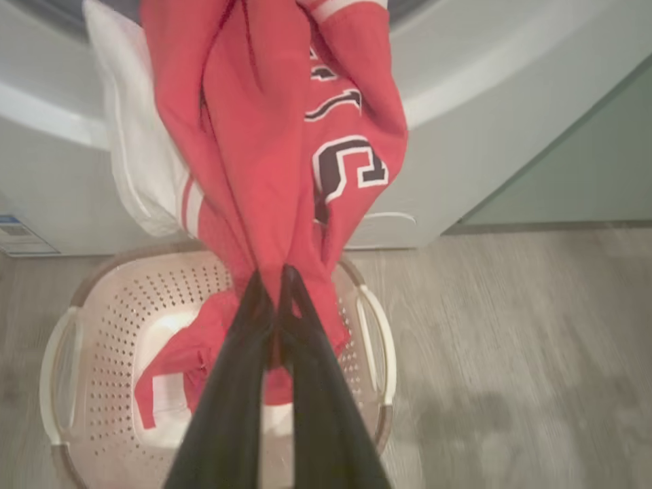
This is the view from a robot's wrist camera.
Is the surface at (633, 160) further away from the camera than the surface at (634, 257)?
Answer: nope
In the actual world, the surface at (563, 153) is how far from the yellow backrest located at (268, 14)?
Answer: can't see any yellow backrest
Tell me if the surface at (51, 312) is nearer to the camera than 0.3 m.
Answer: nope
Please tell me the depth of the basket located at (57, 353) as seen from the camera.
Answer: 0.274 m
